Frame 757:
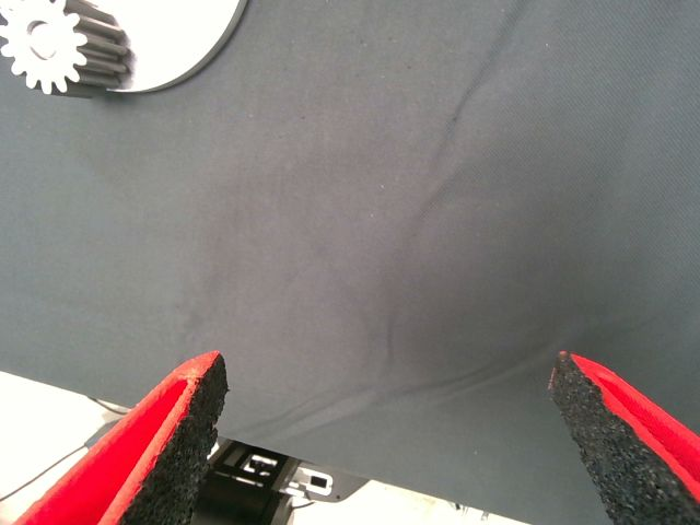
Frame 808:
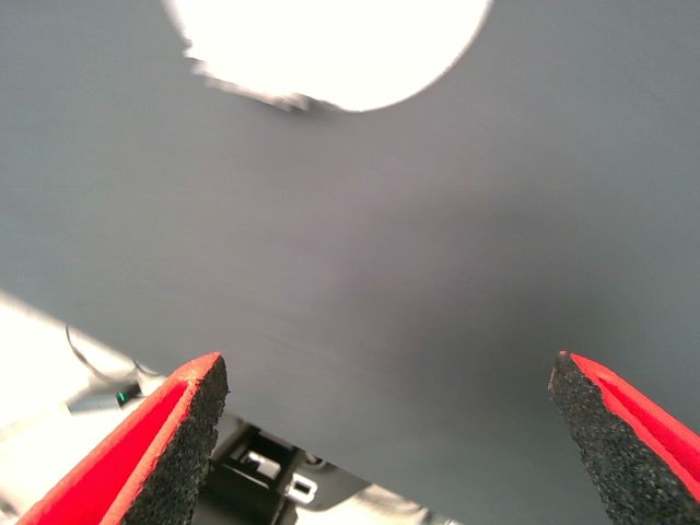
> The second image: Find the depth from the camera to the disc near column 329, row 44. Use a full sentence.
In camera coordinates, the disc near column 329, row 44 has a depth of 198 mm.
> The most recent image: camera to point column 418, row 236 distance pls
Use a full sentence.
Point column 418, row 236 lies at roughly 218 mm from the camera.
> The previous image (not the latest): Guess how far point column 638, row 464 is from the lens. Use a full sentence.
The distance between the lens and point column 638, row 464 is 70 mm.
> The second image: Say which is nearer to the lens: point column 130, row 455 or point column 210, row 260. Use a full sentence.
Comparing point column 130, row 455 and point column 210, row 260, the smaller distance from the camera belongs to point column 130, row 455.
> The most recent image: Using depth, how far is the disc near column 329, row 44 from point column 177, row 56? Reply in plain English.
Straight-line distance, the disc near column 329, row 44 to point column 177, row 56: 84 mm.
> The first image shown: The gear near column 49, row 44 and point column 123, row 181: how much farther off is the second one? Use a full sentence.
The offset in depth of point column 123, row 181 relative to the gear near column 49, row 44 is 47 mm.
